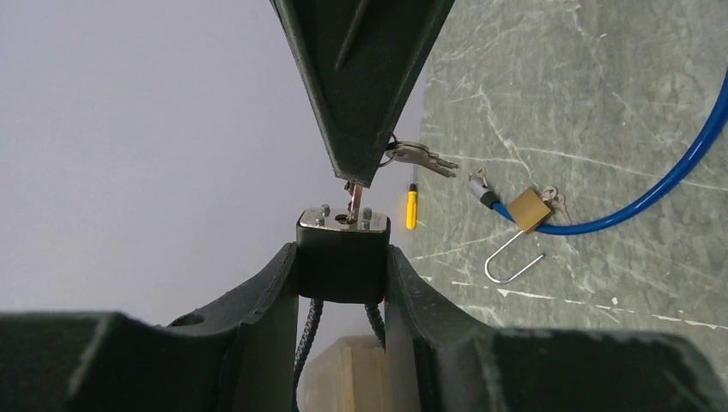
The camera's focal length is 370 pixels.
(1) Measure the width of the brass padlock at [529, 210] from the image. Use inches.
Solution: 2 inches
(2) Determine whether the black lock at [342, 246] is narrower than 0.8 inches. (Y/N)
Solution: N
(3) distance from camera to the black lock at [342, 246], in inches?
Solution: 5 inches
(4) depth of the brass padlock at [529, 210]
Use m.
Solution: 0.51 metres
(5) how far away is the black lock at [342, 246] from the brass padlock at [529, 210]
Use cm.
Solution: 45 centimetres
